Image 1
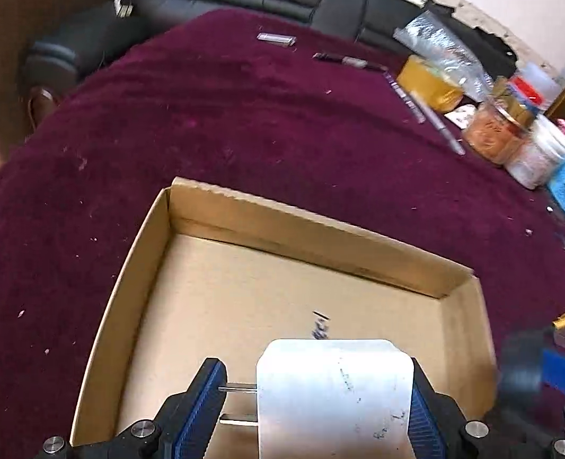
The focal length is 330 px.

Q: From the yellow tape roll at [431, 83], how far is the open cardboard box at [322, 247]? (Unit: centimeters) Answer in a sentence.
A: They're about 40.1 cm apart.
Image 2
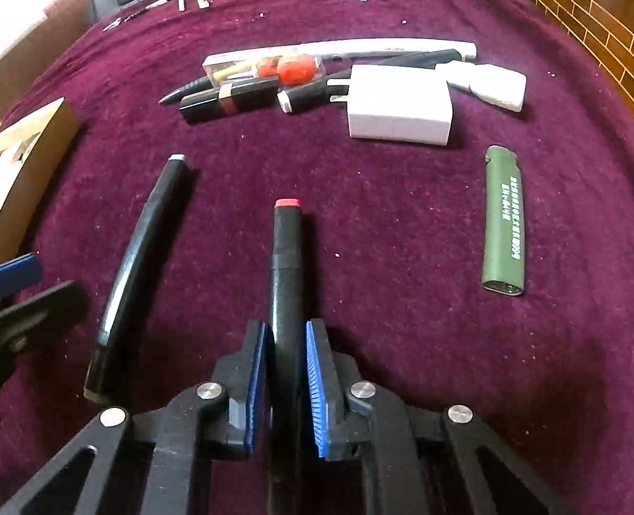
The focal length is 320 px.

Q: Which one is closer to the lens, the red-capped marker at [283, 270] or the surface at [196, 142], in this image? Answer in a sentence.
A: I'd say the red-capped marker at [283, 270].
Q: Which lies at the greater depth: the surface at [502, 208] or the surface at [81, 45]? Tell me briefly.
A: The surface at [81, 45], by depth.
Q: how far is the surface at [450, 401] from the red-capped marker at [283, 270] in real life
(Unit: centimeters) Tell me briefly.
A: Around 8.8 cm, point to point.
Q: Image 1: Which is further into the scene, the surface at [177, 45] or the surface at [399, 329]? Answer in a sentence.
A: The surface at [177, 45] is deeper.
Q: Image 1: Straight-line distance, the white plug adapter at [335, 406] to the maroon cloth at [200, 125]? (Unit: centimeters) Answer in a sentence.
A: My estimate is 24.0 cm.
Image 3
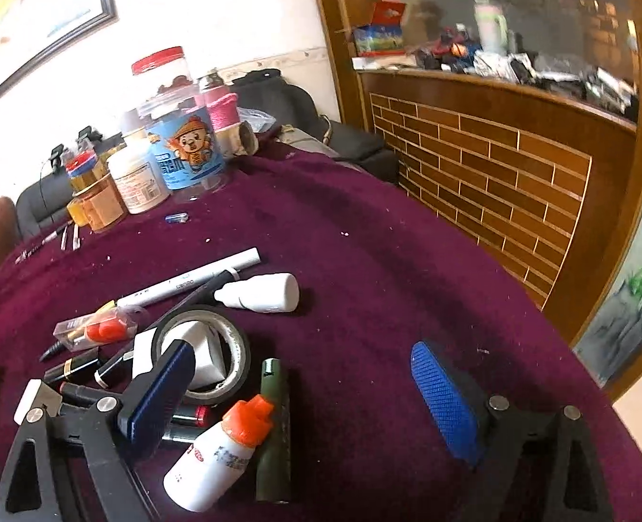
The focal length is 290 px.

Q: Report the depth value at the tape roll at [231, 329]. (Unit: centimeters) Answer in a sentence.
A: I'd say 16.4 cm.
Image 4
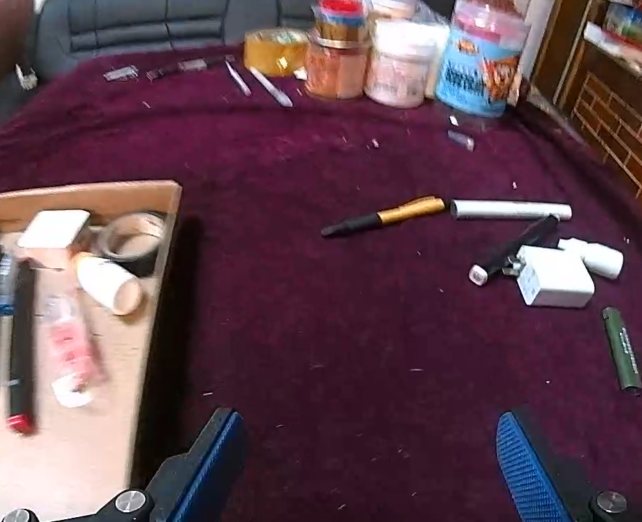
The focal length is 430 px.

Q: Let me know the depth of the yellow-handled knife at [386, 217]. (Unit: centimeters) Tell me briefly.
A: About 35.2 cm from the camera.
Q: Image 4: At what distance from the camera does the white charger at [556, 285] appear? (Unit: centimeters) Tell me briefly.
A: Looks like 28.6 cm.
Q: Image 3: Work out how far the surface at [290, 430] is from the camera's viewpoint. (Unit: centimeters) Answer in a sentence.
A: It's about 13.3 cm away.
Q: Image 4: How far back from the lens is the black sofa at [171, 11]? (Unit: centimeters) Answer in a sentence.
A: Its depth is about 127.3 cm.
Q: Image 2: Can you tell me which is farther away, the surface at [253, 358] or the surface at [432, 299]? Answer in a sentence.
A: The surface at [432, 299], it's more distant.
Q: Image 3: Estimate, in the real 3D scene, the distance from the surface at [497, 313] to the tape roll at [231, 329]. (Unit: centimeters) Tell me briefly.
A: Best guess: 16.6 cm.
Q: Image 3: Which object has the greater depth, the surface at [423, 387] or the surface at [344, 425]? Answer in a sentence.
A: The surface at [344, 425] is the farther one.
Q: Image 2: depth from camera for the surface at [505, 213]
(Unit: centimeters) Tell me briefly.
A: About 12.9 cm.
